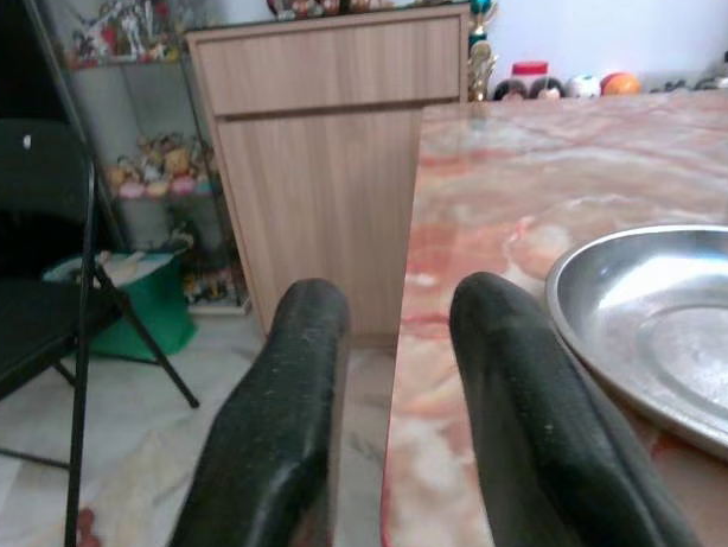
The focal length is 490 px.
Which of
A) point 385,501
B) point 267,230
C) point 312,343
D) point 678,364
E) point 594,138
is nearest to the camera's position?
point 312,343

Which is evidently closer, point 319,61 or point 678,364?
point 678,364

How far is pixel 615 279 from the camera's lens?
27.0 centimetres

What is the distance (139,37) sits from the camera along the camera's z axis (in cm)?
132.0

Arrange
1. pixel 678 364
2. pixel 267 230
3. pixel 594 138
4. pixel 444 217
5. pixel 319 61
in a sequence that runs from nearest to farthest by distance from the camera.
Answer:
pixel 678 364 → pixel 444 217 → pixel 594 138 → pixel 319 61 → pixel 267 230

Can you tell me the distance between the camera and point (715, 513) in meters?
0.16

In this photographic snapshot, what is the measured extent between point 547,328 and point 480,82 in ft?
4.81

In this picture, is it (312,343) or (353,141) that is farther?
(353,141)

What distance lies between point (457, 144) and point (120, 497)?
3.310 feet

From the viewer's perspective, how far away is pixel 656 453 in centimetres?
18.3

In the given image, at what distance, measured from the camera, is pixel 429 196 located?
46.6 cm

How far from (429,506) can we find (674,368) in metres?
0.14

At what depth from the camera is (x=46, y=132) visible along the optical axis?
91.5cm

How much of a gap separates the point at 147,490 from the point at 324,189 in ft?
2.55

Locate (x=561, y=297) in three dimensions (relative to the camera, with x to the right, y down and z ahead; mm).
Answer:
(102, 12, 246)

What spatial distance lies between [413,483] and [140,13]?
150.2 cm

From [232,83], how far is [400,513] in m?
1.02

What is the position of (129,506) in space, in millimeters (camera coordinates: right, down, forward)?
(-498, 495, 1013)

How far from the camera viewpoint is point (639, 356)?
0.23 meters

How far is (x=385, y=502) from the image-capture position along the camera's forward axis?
181 mm

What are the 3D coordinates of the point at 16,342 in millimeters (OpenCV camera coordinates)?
(-632, 125, 869)

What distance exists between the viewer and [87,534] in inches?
37.34

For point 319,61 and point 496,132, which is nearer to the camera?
point 496,132
